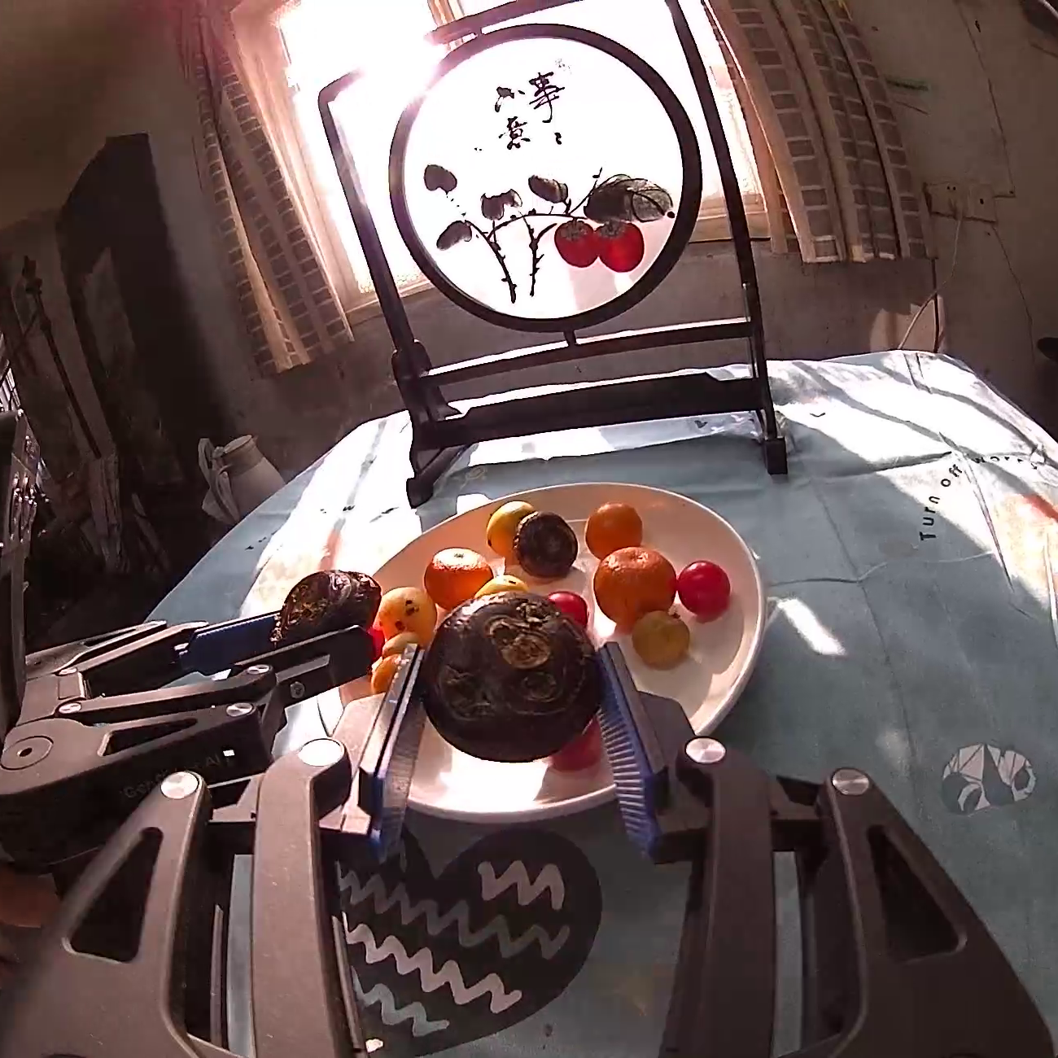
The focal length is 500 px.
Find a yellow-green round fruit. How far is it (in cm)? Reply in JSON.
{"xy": [502, 526], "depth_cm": 34.1}
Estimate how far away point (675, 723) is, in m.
0.09
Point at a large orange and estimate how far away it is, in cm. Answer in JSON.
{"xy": [633, 582], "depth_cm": 25.4}
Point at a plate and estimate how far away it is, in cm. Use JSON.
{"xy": [452, 784], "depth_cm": 21.3}
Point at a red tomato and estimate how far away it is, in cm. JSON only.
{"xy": [701, 585], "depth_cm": 24.7}
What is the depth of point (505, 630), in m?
0.11
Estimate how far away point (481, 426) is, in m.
0.51
